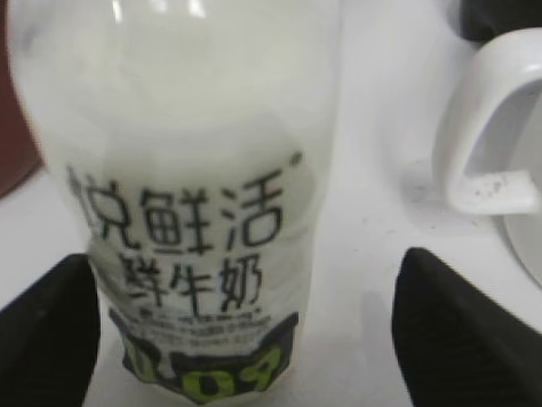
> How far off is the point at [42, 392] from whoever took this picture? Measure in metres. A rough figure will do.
0.09 m
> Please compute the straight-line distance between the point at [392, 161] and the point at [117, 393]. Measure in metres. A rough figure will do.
0.12 m
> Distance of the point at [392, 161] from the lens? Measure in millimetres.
203 mm
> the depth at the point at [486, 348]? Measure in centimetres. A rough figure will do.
8 cm
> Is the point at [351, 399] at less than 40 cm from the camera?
yes
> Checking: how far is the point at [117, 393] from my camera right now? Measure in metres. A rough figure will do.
0.15 m
